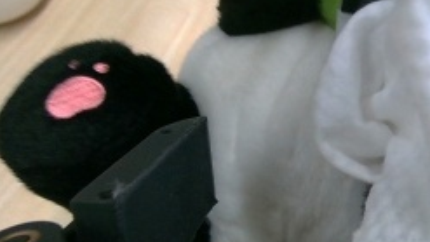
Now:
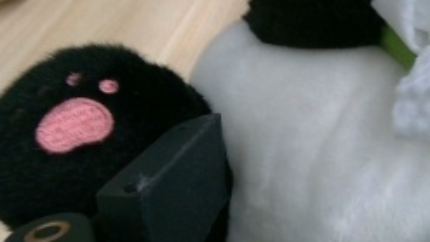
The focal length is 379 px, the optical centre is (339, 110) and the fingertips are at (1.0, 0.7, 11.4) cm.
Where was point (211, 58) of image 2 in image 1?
[192, 56]
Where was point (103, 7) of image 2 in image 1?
[106, 23]
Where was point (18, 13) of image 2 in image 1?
[27, 31]
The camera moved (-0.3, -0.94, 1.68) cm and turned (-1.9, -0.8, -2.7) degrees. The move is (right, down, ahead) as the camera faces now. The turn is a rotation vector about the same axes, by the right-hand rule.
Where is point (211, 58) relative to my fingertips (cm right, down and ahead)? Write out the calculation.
Match in image 1: (192, 56)
Lens distortion: small
Corrected for the turn = (192, 56) rotated by (1.9, 0.8, 2.7) degrees = (200, 37)
Disparity in y = 37 - 58 = -21 px
Pixels from centre = 37 - 110 = -73 px
Depth = (focal length * move down - pixels from centre * move ahead) / disparity = (379 * (-0.94) - (-73) * 1.68) / (-21) = (-356.26 - (-122.64)) / (-21) = -233.62 / (-21) = 11.1 cm
Right of the camera = (x - centre x) * depth / focal length = (211 - 339) * 11.1 / 379 = -3.7 cm
Down from the camera = (y - centre y) * depth / focal length = (58 - 110) * 11.1 / 379 = -1.5 cm
Offset = (right, down, depth) - fingertips = (-3.7, -1.5, 11.1) - (1.0, 0.7, 11.4) = (-4.7, -2.2, -0.3) cm
Would closing now pinch that exact spot? no
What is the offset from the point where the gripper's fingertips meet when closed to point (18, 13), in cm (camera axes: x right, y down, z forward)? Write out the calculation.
Match in image 1: (27, 31)
Lens distortion: small
Corrected for the turn = (27, 31) rotated by (1.9, 0.8, 2.7) degrees = (38, 4)
Disparity in x = 38 - 18 = 20 px
Pixels from centre = 38 - 339 = -301 px
Depth = (focal length * move right - pixels from centre * move ahead) / disparity = (379 * (-0.3) - (-301) * 1.68) / 20 = (-113.7 - (-505.68)) / 20 = 391.98 / 20 = 19.6 cm
Right of the camera ≈ -16.8 cm
Down from the camera ≈ -5.1 cm
Offset = (right, down, depth) - fingertips = (-16.8, -5.1, 19.6) - (1.0, 0.7, 11.4) = (-17.8, -5.8, 8.2) cm
Would closing now pinch that exact spot? no
